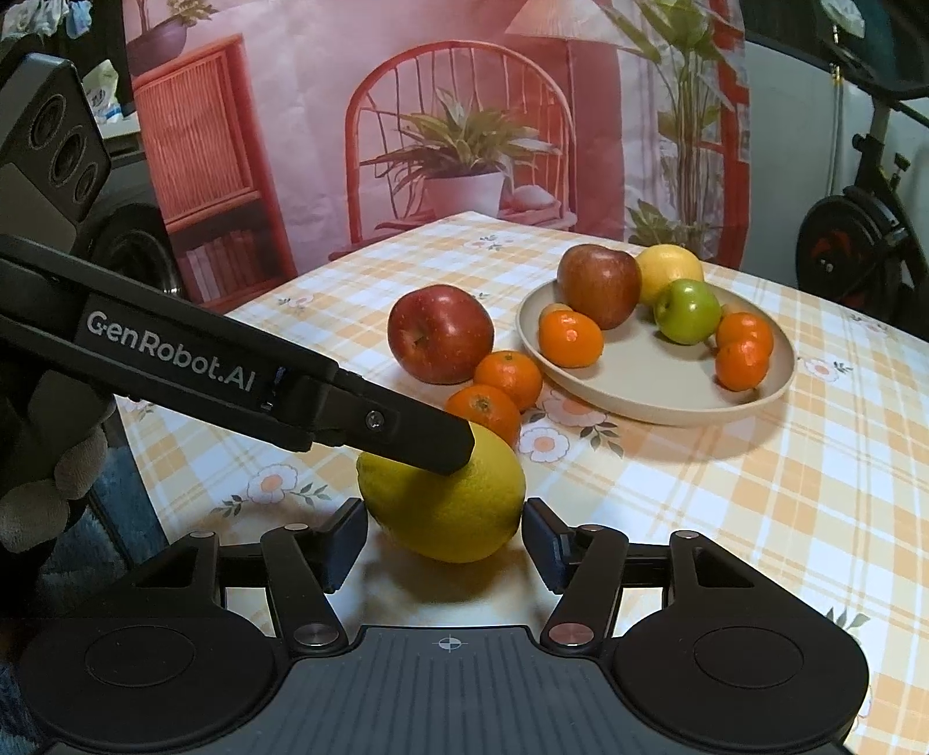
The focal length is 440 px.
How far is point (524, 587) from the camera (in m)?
0.159
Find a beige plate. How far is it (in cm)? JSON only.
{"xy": [646, 378], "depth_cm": 24.9}
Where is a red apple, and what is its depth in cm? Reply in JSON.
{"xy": [440, 331], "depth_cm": 24.4}
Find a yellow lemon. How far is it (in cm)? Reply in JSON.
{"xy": [459, 517], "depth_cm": 13.1}
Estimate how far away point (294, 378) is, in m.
0.078
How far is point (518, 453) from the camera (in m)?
0.220
